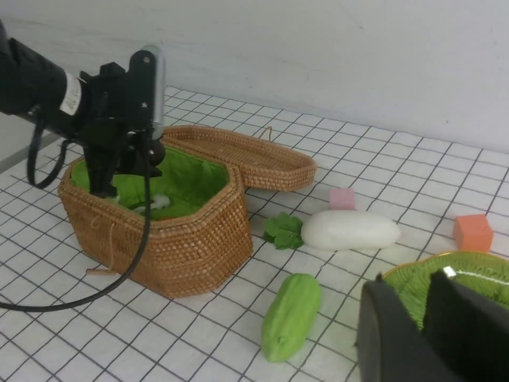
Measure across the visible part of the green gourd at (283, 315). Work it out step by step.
True span: about 5.0 cm
Edges: (269, 308), (311, 328)
Span in the image = sqrt((311 - 269)^2 + (328 - 308)^2) = 47 px
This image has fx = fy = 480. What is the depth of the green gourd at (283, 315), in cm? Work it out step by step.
Depth = focal length * true span / span in the image = 480 * 5.0 / 47 = 51.1 cm
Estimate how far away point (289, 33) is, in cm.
91.5
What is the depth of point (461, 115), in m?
0.803
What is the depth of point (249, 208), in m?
0.765
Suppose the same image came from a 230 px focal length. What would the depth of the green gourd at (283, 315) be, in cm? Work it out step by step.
Depth = focal length * true span / span in the image = 230 * 5.0 / 47 = 24.5 cm
